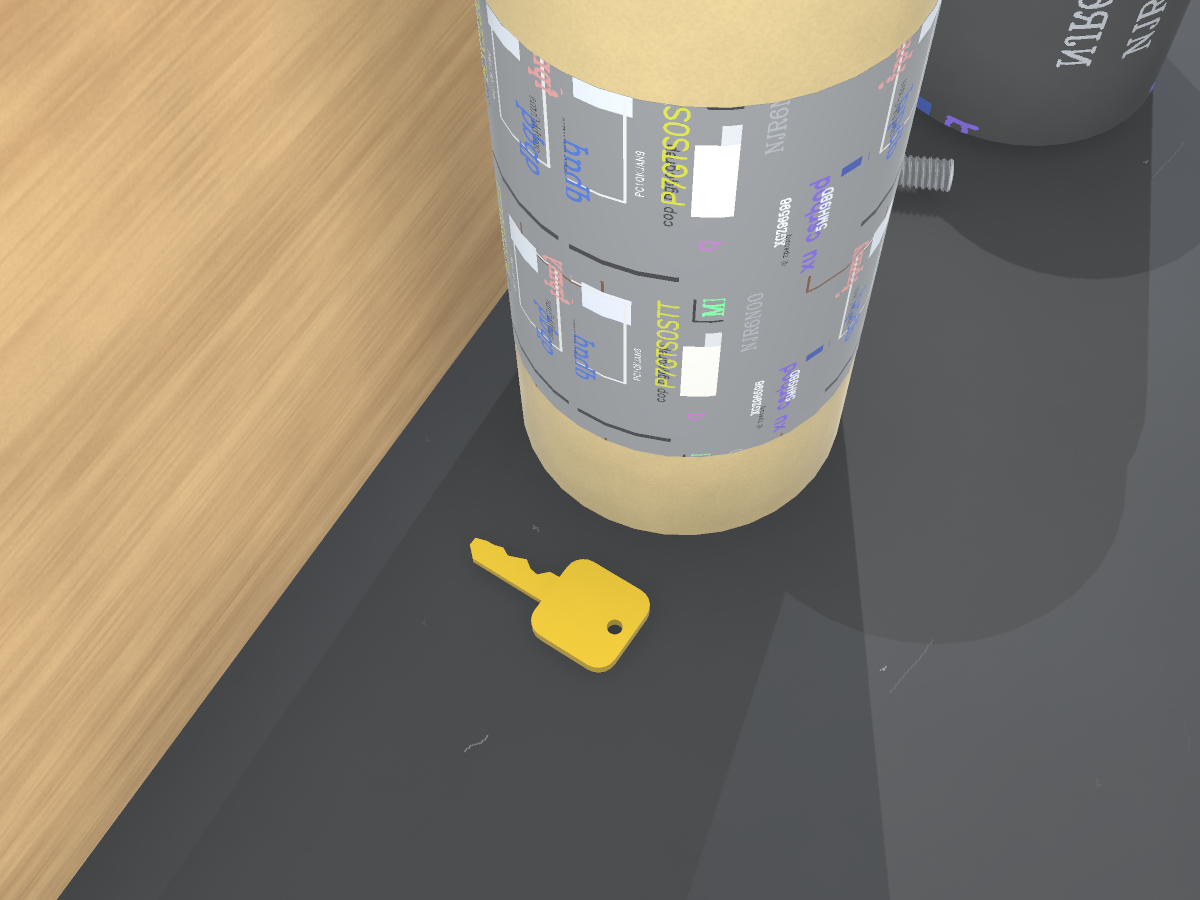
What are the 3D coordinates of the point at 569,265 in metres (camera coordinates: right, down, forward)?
(-0.006, -0.038, 0.291)

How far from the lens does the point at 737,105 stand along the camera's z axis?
0.240 m

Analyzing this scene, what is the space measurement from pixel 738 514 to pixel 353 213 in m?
0.125

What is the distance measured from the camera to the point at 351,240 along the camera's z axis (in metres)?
0.320

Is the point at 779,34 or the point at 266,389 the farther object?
the point at 266,389

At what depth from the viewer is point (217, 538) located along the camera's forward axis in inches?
12.72

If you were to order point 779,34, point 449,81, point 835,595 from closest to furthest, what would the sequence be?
point 779,34, point 449,81, point 835,595

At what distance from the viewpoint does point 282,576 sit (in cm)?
36.2

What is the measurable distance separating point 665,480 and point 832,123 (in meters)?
0.120

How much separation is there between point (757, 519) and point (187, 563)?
0.145 m

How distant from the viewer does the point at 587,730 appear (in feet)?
1.137

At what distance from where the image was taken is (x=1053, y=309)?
0.409m

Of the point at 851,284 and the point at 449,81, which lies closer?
the point at 851,284

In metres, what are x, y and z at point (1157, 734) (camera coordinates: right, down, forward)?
(0.134, 0.068, 0.344)

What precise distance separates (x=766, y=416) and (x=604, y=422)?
38mm

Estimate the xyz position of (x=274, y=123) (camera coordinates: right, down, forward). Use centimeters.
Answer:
(-6.2, -6.2, 27.4)

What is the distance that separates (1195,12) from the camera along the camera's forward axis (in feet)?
1.541

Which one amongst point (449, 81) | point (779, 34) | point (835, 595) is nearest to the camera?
point (779, 34)

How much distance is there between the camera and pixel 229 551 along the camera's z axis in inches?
13.03

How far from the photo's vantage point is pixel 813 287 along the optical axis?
29.3cm

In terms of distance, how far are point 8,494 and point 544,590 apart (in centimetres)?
14.7

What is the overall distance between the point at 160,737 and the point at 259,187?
5.48 inches
